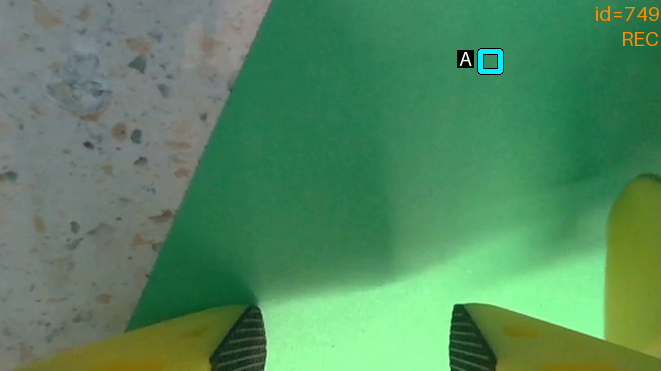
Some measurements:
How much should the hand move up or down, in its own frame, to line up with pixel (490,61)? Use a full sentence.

In the end effector frame, the vertical misalignment between the approach axis and pixel (490,61) is 43 mm up.

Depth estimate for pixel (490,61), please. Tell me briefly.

From the lens, pixel (490,61) is about 93 mm away.

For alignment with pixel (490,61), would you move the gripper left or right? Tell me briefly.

To center on pixel (490,61), the arm must translate right.

